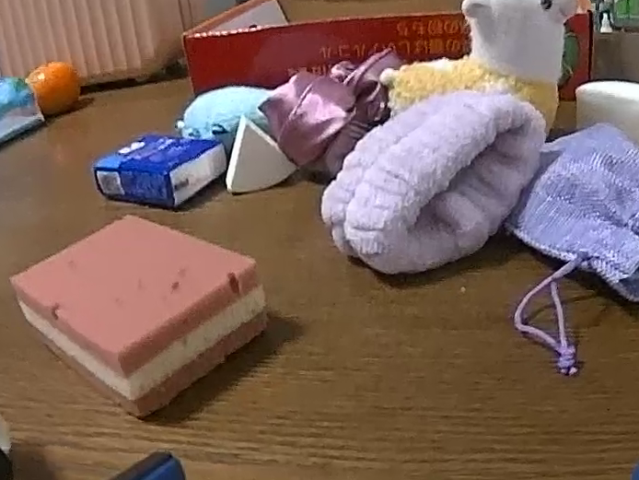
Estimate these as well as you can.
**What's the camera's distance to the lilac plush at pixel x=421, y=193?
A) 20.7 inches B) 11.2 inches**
B

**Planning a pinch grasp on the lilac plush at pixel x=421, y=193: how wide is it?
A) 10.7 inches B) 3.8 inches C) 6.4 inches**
B

